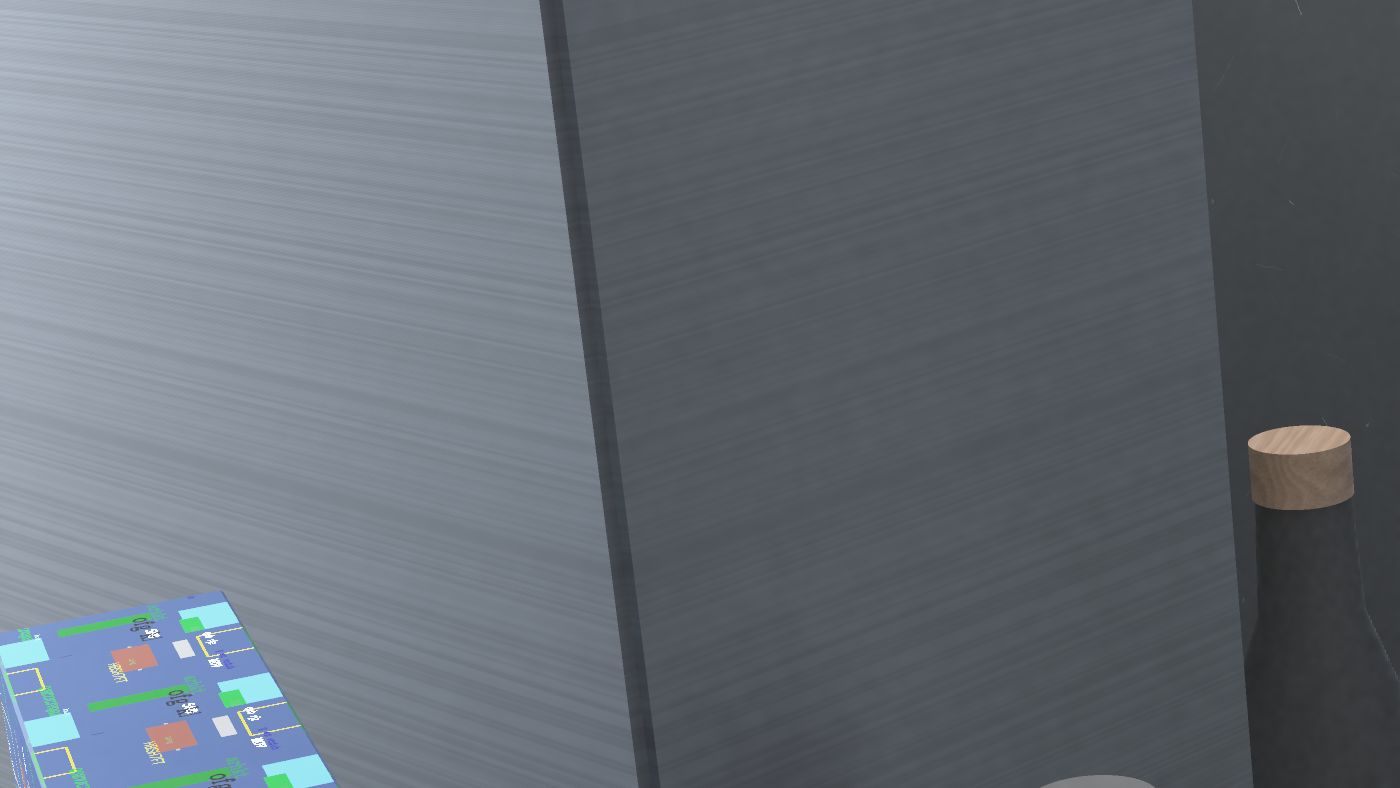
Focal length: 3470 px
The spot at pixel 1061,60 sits 0.813 m from the camera.
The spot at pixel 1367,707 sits 1.023 m from the camera.
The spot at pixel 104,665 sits 0.735 m from the camera.
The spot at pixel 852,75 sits 0.772 m from the camera.
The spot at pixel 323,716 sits 0.863 m from the camera.
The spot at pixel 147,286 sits 0.878 m from the camera.
